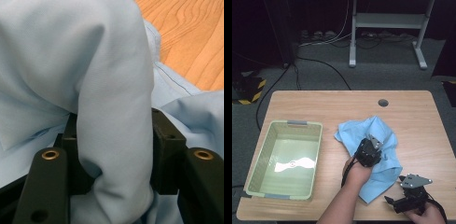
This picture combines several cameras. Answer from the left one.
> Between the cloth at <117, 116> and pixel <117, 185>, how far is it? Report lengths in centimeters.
2.4 centimeters
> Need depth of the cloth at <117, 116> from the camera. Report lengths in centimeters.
6.7 centimeters
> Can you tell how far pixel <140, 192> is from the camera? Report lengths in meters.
0.072 meters
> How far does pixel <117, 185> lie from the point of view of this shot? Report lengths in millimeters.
69 millimeters
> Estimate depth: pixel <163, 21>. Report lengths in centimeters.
20.0 centimeters
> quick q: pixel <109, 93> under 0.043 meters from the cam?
nope
